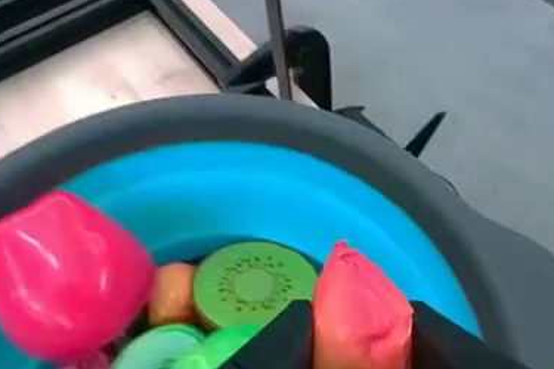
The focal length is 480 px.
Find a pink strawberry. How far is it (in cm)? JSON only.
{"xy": [61, 272], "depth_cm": 15.8}
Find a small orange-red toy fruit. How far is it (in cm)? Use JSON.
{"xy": [359, 332], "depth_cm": 9.2}
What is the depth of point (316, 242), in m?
0.19
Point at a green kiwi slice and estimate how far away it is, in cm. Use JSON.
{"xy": [253, 279], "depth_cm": 19.1}
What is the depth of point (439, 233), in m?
0.15
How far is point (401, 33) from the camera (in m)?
1.61
